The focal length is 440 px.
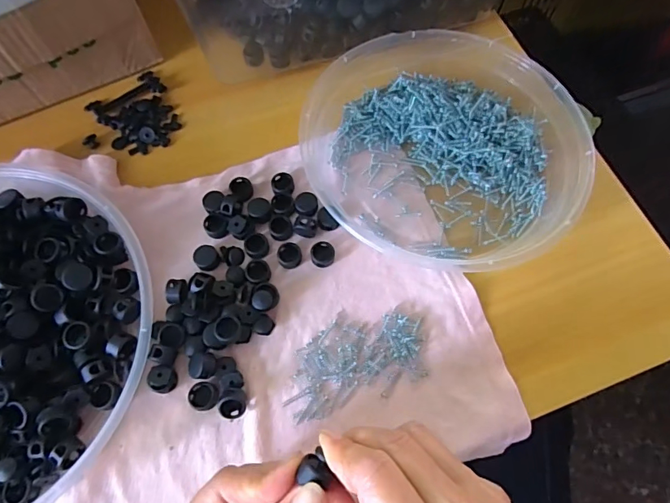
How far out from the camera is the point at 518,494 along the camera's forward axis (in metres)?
0.342

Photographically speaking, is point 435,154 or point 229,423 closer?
point 229,423

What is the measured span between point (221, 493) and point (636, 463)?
2.706ft

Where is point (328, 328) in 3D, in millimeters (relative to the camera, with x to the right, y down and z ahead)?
(-4, 52, 300)

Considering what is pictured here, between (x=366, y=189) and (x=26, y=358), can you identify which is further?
(x=366, y=189)

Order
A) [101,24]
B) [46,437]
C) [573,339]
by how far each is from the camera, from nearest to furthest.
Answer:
[46,437] < [573,339] < [101,24]

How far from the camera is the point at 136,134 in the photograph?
14.15 inches

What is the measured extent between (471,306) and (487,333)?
2.0 cm

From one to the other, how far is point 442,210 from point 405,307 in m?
0.081

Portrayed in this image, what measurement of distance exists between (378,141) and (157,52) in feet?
0.697

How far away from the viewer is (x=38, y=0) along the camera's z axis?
11.57 inches

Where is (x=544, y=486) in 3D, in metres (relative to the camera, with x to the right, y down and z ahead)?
(0.158, 0.177, 0.335)

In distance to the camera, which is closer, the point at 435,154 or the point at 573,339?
the point at 573,339

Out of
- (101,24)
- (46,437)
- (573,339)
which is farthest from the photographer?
(101,24)

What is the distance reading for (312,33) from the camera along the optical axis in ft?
1.172

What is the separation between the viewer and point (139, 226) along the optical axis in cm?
32.4

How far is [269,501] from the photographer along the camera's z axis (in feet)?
0.697

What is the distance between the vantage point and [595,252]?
322mm

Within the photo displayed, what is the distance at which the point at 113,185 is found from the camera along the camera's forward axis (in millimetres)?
333

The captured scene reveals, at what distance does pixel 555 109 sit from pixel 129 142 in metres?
0.336

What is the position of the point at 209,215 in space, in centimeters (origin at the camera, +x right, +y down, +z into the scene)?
(-9.3, -2.6, 32.6)

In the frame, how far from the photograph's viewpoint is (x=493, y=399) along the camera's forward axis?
0.281 m

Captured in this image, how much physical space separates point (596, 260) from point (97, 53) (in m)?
0.414
